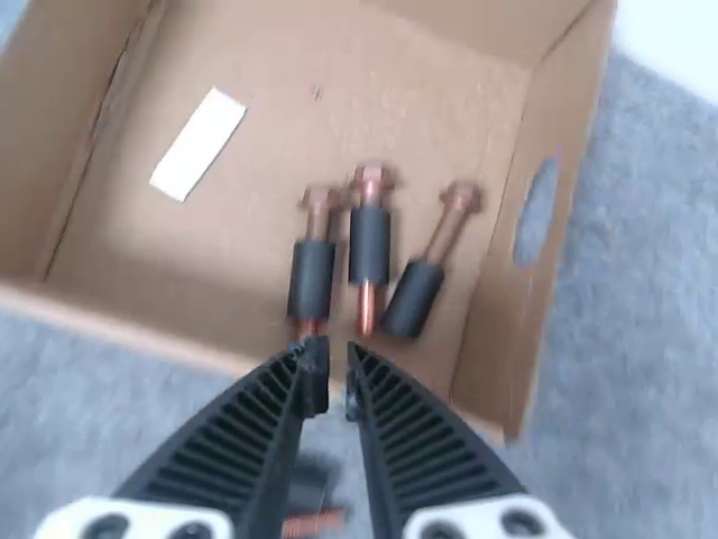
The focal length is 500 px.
### Which of the cardboard box seen at (539,258) and the spot at (698,253) is at the front, depth-wise?
The cardboard box seen at (539,258)

### Next, the distance between the spot at (202,226) and the cardboard box seen at (539,258). Answer in m.
Approx. 0.142 metres

### Need depth of the spot at (62,448) from the camera. Answer in m.
Approx. 0.207 metres

### Can you measure the spot at (698,253) to the spot at (232,468)? Answer in m.
Approx. 0.259 metres

### Depth estimate for the spot at (2,89), please. Answer in m.
Approx. 0.163 metres

### Which is farther from the spot the photo was taken from, the spot at (688,142) or the spot at (232,468)?
The spot at (688,142)

